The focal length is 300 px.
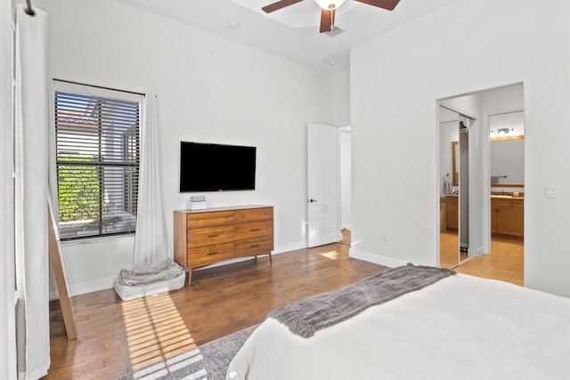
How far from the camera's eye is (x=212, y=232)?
3797 mm

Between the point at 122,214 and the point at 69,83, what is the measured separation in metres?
1.54

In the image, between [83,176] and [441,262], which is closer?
[83,176]

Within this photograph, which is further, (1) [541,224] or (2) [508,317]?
(1) [541,224]

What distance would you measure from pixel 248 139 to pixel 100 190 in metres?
2.15

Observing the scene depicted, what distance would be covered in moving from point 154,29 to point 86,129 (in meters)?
1.53

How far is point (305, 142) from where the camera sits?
17.8 feet

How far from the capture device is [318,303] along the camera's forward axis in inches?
62.9

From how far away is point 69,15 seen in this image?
3.18 meters

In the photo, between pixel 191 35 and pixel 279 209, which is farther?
pixel 279 209

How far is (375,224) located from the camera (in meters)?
4.46

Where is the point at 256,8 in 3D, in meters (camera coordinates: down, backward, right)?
(-2.24, -3.66, -0.36)

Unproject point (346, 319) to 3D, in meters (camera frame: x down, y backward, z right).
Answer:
(0.61, -1.41, 0.29)

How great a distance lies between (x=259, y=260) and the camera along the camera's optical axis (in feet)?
15.3

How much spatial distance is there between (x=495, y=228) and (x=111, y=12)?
7283mm

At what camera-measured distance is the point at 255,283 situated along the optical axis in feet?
12.0

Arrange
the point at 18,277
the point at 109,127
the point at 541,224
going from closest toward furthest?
the point at 18,277 < the point at 541,224 < the point at 109,127

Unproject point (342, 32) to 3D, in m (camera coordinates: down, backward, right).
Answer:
(-2.25, -4.24, 0.82)

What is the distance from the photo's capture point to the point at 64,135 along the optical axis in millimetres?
3180

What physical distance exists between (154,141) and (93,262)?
1548 mm

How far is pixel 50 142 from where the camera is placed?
303 cm

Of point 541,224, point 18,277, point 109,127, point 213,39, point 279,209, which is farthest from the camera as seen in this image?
point 279,209

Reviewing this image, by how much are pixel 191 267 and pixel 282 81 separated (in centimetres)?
338
